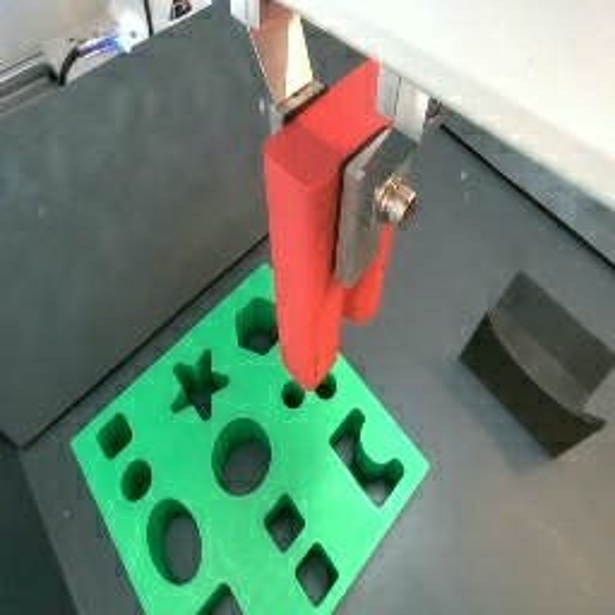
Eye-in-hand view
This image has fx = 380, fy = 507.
How far off is the point at (315,157) from whoever took this picture? approximately 120 mm
The point at (210,560) or the point at (178,258), which one's closer? the point at (210,560)
What's farther from the viewpoint: the point at (260,339) or the point at (193,484)? the point at (260,339)
nearer the camera? the point at (315,484) or the point at (512,176) the point at (315,484)
Distance, the point at (260,339) to the point at (193,484)? approximately 150 mm
